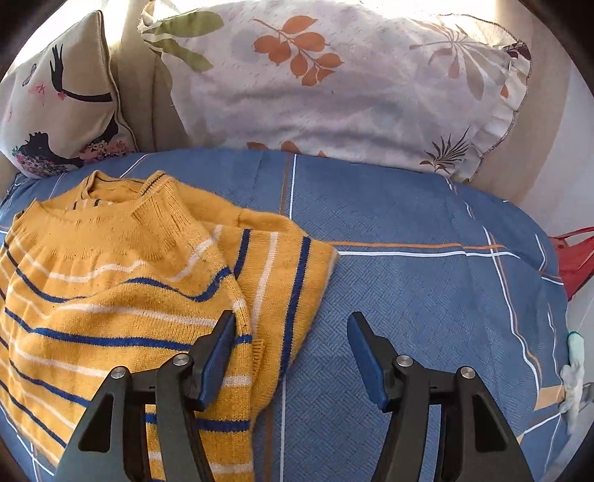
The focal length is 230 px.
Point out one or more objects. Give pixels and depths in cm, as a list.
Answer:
- white leaf-print pillow [353, 85]: 17.7 cm
- bare sheet [427, 289]: 16.1 cm

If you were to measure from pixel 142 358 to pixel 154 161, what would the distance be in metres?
0.254

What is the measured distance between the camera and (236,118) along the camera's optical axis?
23.0cm

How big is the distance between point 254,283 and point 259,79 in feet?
0.661

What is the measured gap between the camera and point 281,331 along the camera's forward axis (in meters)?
0.120

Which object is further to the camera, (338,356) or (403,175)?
(403,175)

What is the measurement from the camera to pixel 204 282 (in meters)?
0.127

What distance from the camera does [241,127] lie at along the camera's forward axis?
0.244 m

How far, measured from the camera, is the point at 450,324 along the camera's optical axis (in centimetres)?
14.3

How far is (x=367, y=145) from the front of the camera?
0.247m

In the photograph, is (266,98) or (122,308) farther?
(266,98)

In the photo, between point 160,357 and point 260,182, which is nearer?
point 160,357

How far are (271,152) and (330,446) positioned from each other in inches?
11.36

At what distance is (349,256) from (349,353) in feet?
0.251

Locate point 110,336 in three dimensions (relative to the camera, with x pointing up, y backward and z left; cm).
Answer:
(-4.6, -9.1, 10.2)

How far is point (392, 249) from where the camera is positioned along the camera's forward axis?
182 mm

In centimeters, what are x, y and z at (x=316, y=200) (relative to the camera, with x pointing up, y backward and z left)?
(5.1, -20.8, -2.2)

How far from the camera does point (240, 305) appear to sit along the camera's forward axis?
0.382 ft
